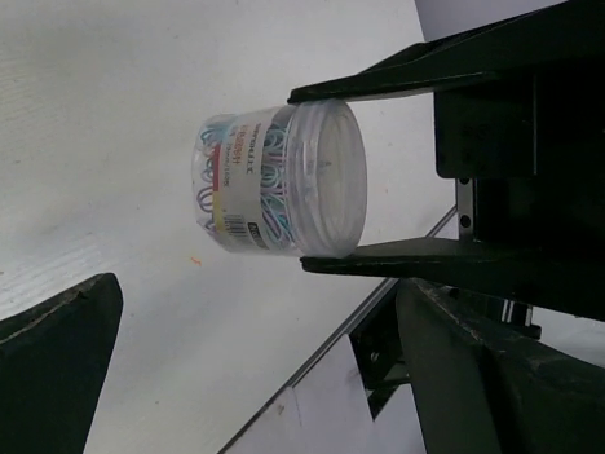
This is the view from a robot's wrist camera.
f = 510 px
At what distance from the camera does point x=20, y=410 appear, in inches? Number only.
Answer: 3.6
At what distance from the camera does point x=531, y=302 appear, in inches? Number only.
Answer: 7.1
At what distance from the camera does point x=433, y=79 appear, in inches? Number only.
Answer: 7.0
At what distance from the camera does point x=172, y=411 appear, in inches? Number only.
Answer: 14.1
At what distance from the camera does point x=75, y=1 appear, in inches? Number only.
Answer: 12.4
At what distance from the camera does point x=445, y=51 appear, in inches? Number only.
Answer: 6.9
